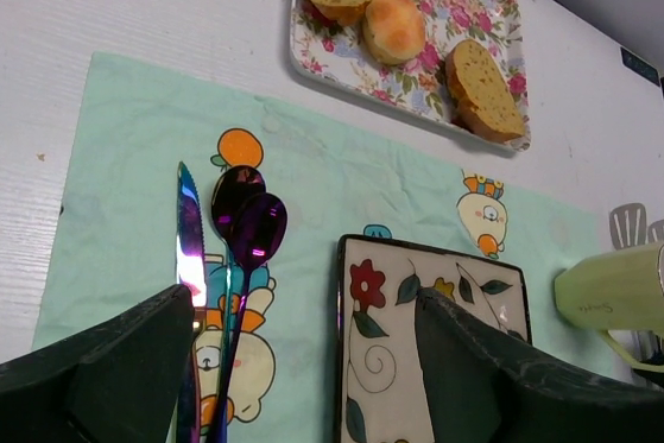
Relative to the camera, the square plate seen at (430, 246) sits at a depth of 39.9 cm.
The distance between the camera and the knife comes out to 31.6 cm.
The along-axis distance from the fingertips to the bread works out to 33.0 cm.
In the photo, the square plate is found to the right of the gripper.
